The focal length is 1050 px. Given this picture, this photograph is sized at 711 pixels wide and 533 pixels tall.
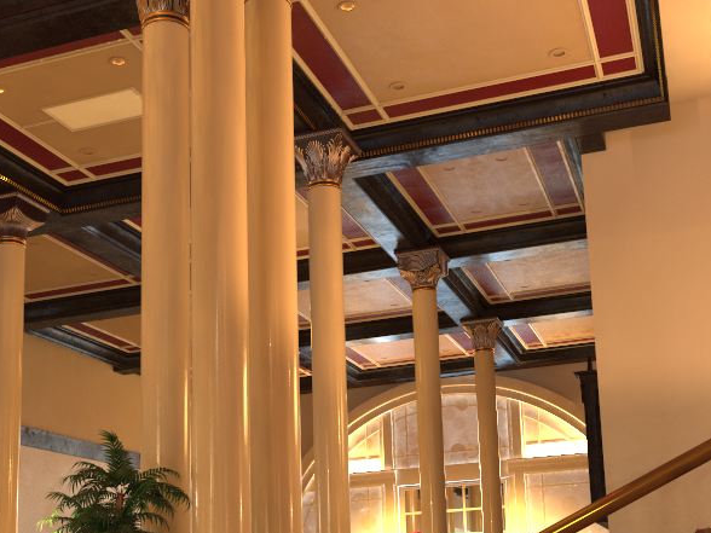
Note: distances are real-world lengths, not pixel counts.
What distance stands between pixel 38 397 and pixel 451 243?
820 centimetres

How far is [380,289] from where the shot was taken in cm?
1777

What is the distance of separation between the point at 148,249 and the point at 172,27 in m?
1.72

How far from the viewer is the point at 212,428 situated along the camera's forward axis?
6099mm

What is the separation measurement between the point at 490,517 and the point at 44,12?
11.8 metres

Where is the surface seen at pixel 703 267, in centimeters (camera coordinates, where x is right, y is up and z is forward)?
(372, -3, 1137)

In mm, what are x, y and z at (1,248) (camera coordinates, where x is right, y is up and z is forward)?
(-4106, 195, 12366)

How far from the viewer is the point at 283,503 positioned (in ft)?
22.1

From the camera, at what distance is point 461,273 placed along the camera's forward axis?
17.0 metres

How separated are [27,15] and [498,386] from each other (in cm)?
1568

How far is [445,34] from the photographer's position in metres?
10.2

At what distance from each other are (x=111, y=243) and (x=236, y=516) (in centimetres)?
884

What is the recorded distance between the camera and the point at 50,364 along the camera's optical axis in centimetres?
1922

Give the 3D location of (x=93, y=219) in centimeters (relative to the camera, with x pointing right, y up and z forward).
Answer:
(-327, 57, 1334)

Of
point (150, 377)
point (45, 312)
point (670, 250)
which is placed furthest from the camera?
point (45, 312)

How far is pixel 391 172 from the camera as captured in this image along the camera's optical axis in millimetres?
13172

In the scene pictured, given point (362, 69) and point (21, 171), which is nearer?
point (362, 69)

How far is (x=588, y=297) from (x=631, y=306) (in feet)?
23.0

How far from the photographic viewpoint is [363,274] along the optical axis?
16.0 meters

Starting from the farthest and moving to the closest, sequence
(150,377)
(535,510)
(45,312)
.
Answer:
(535,510) > (45,312) > (150,377)

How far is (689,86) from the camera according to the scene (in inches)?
460

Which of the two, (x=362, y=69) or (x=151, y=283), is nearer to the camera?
(x=151, y=283)
